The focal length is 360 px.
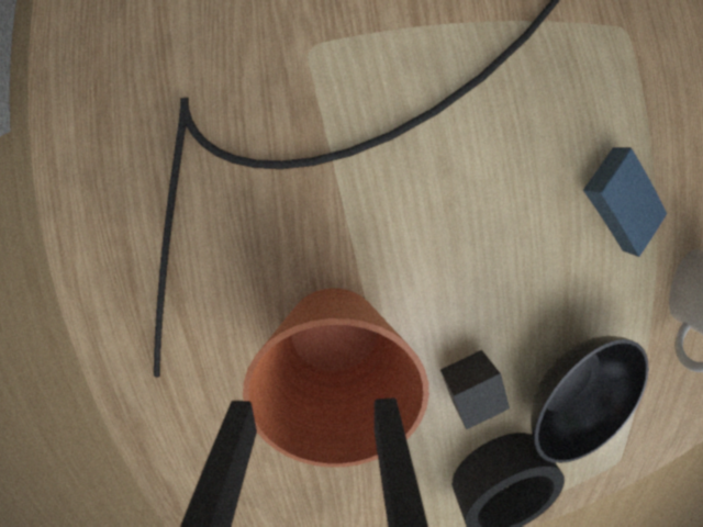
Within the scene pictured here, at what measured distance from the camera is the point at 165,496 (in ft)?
0.940

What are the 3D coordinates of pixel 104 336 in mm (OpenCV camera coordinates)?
(-195, 58, 238)

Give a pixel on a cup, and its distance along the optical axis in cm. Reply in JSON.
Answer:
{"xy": [333, 380], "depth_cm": 24.1}

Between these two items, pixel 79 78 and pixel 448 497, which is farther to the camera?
pixel 448 497

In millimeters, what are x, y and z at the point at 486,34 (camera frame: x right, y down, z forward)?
(92, -154, 200)

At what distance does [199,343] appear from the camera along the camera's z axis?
0.243m

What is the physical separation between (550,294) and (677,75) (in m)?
0.253

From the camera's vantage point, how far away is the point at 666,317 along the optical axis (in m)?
0.269

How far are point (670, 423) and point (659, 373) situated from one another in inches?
4.90

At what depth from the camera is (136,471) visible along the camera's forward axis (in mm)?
276

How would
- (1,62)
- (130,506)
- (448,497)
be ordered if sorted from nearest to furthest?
(448,497) → (1,62) → (130,506)

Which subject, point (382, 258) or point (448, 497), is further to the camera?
point (448, 497)

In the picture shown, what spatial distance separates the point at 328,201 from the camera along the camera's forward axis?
224mm

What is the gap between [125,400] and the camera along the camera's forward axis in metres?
0.254

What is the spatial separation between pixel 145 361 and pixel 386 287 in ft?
0.635

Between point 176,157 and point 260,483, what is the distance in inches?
11.08

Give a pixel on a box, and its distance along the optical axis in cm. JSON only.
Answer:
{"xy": [626, 200], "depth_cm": 21.2}

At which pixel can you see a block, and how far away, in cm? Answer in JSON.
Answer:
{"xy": [476, 389], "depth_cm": 22.5}

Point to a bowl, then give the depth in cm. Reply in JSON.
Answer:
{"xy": [588, 396], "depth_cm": 27.4}

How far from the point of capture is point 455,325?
251mm

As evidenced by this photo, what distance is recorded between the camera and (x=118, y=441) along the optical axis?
266 mm
